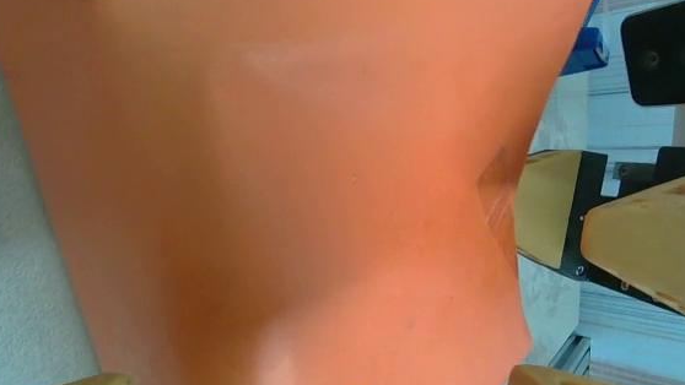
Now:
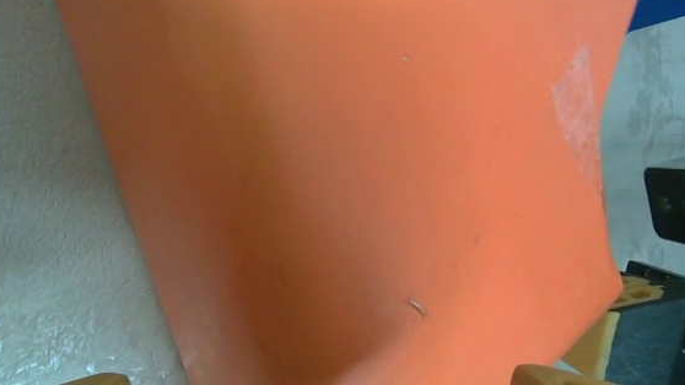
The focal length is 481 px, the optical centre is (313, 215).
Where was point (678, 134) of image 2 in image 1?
hidden
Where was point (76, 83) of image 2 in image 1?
[14, 176]
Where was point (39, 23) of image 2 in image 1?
out of view
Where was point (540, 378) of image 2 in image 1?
on the gripper
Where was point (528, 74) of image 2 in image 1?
[449, 173]
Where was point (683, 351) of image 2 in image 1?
hidden
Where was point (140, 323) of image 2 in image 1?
out of view
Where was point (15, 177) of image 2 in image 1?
out of view
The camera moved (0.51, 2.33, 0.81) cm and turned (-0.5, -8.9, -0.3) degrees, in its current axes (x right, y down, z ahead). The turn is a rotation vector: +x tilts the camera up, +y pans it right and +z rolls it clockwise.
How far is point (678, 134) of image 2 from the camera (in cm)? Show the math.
Match in image 1: hidden, so can't triangulate
Depth ≈ 49.2 cm
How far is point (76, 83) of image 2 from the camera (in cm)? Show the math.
Match in image 1: (14, 176)
Lens distortion: small
Without the rotation = (14, 176) rotated by (0.5, 8.9, 0.3) degrees = (109, 174)
Shift in y = 174 - 83 = 91 px
Pixels from centre = 174 - 215 = -41 px
Depth = (focal length · move down - pixels from centre · move ahead) / shift = (481 · 2.33 - (-41) · 0.81) / 91 = (1120.73 - (-33.21)) / 91 = 1153.94 / 91 = 12.7 cm
